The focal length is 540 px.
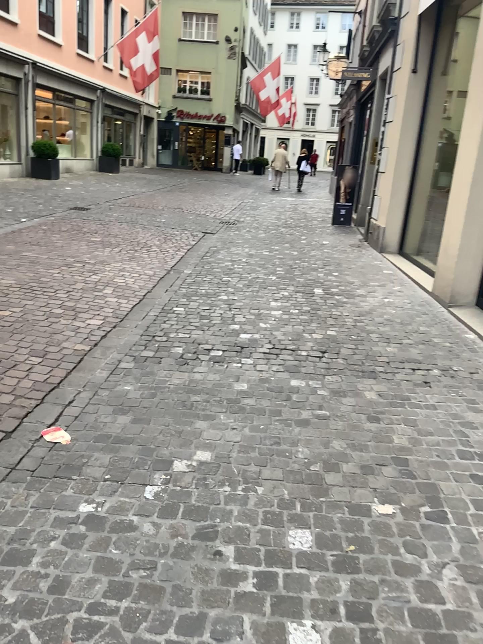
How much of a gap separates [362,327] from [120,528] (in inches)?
119

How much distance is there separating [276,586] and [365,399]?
159 centimetres

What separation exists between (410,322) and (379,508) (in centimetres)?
291

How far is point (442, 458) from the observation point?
2.58 m

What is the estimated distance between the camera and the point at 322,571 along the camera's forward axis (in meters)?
1.83

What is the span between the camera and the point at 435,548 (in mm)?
1966

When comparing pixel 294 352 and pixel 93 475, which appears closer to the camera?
pixel 93 475

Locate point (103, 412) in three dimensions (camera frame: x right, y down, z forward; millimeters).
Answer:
(-734, 522, 2863)

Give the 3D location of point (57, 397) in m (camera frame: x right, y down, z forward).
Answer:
(-1.02, 0.46, 3.00)

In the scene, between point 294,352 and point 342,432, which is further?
point 294,352

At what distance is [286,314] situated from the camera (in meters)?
4.75

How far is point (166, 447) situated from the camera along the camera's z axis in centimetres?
256

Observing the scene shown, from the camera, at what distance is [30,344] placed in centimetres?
366

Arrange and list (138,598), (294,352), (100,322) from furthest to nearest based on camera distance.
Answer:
1. (100,322)
2. (294,352)
3. (138,598)

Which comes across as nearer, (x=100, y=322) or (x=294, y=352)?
(x=294, y=352)

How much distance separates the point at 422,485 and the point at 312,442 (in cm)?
55

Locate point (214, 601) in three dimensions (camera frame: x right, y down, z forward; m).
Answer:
(-0.08, 0.90, 1.68)

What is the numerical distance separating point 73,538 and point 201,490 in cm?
55

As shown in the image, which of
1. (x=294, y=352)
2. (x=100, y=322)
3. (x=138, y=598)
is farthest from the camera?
(x=100, y=322)

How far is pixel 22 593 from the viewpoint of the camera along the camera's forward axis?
1.67 m

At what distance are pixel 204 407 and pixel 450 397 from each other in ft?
4.96

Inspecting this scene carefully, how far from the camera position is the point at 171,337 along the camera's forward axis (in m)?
4.03

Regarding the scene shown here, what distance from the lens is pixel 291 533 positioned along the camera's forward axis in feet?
6.59
